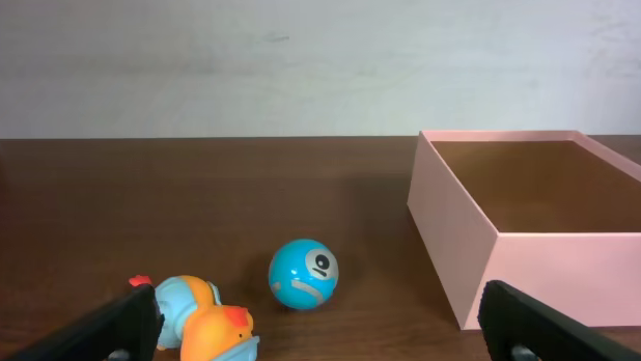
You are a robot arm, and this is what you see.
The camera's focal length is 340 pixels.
The depth of the blue ball seen at x=303, y=273 is 259 millimeters.
The distance between the lens and the duck toy seen at x=203, y=321 is 221 millimeters.
The z-distance from the camera to the point at x=351, y=149 is 573 millimeters.
Measured from the camera, the farther of the point at x=32, y=122 and the point at x=483, y=238 is the point at x=32, y=122.
Looking through the camera, the point at x=99, y=110 is about 580 millimeters away.
Measured in 3D, the distance from the blue ball seen at x=303, y=273 to the duck toy seen at x=203, y=321 is 77 millimeters.
The point at x=391, y=254 sits 352 millimeters from the camera.
The photo places the point at x=316, y=326 at a depth of 278 millimeters.
